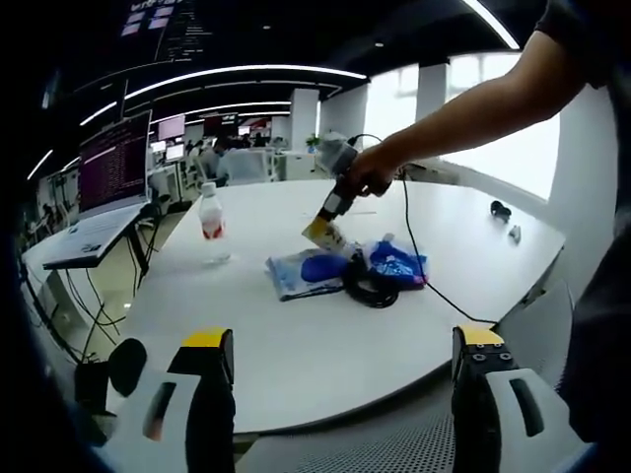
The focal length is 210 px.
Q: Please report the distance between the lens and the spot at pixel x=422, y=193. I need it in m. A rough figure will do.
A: 1.16
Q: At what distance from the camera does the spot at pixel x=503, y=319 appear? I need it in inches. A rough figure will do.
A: 12
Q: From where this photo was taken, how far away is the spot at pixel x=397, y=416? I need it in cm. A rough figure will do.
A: 18
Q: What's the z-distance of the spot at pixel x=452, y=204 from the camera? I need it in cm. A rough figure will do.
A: 102
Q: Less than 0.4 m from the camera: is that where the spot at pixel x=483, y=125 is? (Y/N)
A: Y
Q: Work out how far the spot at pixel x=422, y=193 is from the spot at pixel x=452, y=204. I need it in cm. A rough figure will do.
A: 20
